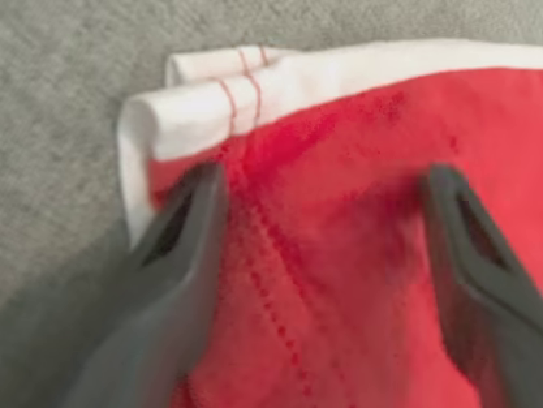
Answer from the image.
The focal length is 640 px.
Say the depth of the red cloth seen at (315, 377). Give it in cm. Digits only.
9.5

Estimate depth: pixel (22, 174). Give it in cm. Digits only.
7.7

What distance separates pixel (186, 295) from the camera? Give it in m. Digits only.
0.079

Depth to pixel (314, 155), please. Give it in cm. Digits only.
10.4

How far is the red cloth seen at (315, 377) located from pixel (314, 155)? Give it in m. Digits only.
0.034

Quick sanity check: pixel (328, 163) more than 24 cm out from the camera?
No.

